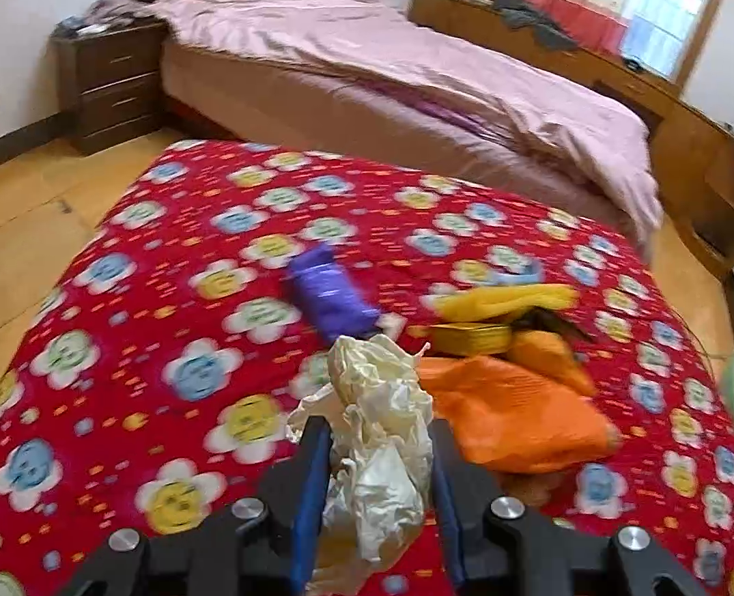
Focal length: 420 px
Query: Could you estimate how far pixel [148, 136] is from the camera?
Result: 157.9 cm
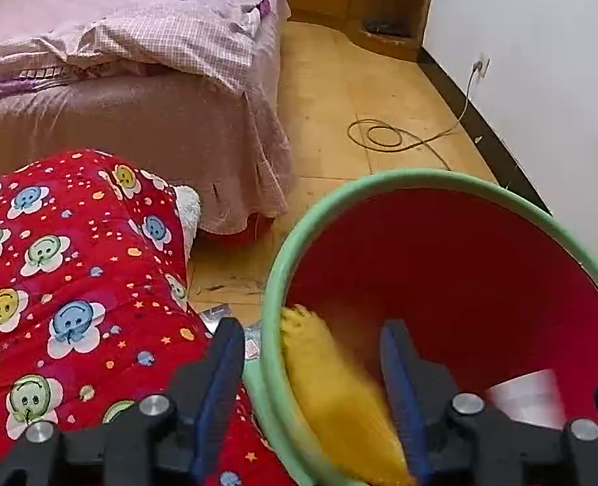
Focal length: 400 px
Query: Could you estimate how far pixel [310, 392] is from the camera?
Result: 17.3 cm
